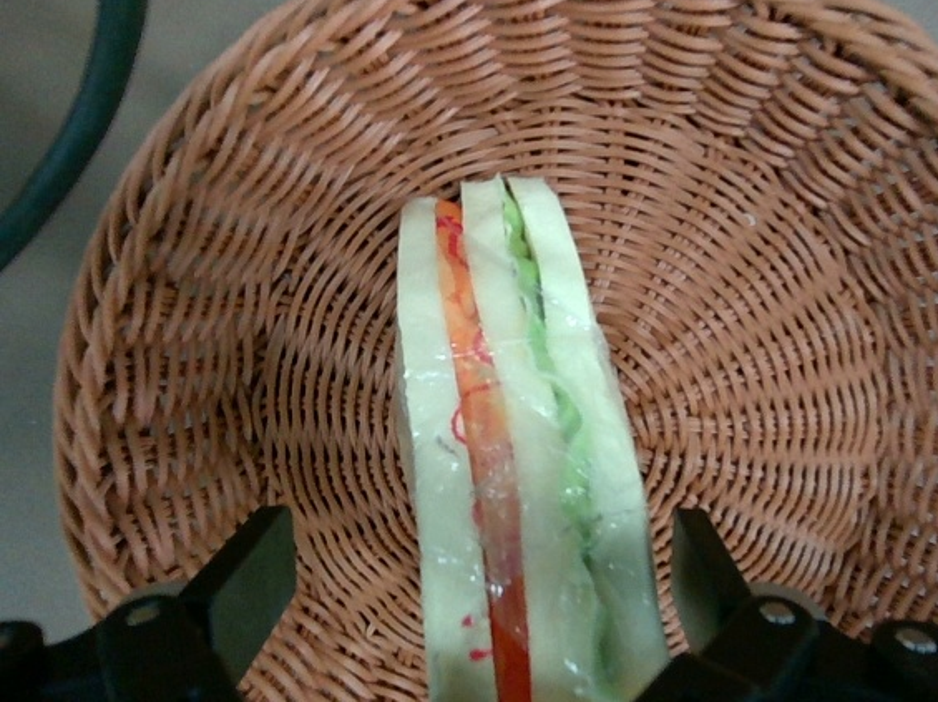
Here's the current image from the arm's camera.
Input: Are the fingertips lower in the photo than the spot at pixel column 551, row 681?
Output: no
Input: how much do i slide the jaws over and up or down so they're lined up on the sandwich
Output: 6 millimetres to the right and 20 millimetres up
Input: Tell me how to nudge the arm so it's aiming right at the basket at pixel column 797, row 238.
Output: 98 millimetres to the right and 68 millimetres up
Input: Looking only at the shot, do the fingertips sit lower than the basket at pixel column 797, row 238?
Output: yes
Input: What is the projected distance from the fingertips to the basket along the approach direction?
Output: 58 millimetres
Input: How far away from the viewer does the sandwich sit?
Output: 136 millimetres
